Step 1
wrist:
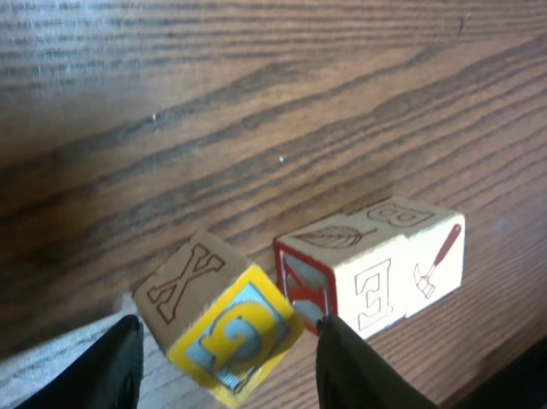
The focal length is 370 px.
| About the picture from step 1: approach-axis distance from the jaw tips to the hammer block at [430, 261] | 1.2 inches |
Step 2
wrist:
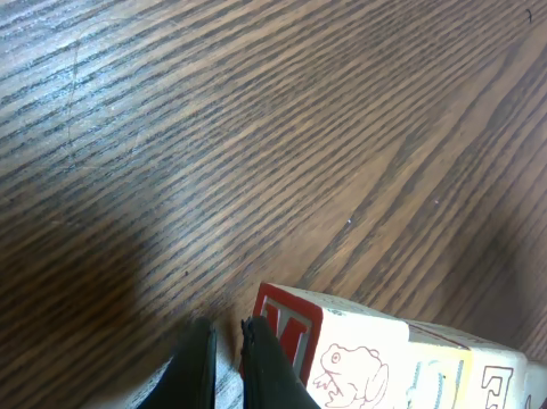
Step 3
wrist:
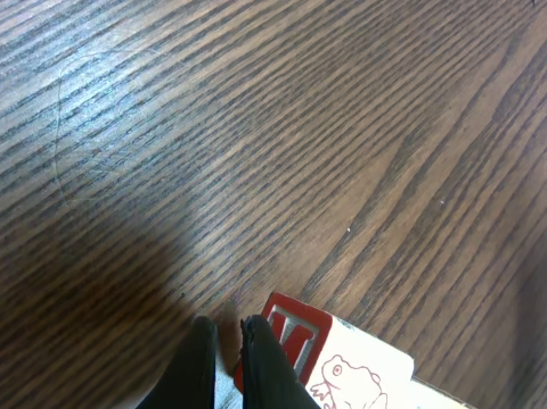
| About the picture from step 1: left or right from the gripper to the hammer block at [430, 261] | right |
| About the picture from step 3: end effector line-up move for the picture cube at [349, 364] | right by 1.2 inches / down by 0.0 inches |
